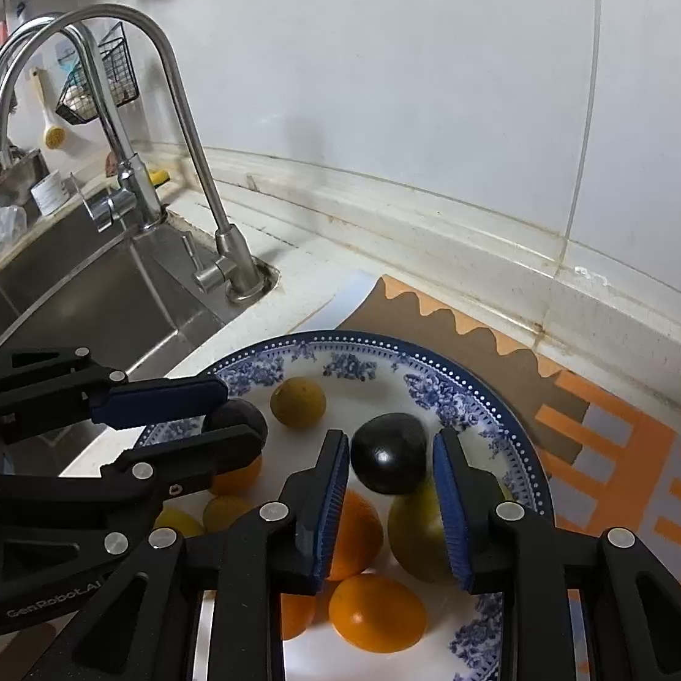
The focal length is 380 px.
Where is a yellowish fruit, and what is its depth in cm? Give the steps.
Location: (297, 402)
Edge pixels: (280, 384), (317, 421)
Span in the image = sqrt((317 - 280)^2 + (421 - 384)^2) = 52 px
True span: about 2.6 cm
Distance = focal length * true span / span in the image = 380 * 2.6 / 52 = 19.0 cm
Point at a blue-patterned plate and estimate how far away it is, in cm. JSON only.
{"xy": [369, 375], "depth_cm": 20.4}
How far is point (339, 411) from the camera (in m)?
0.194
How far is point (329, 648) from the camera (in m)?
0.115
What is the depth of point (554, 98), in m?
0.142
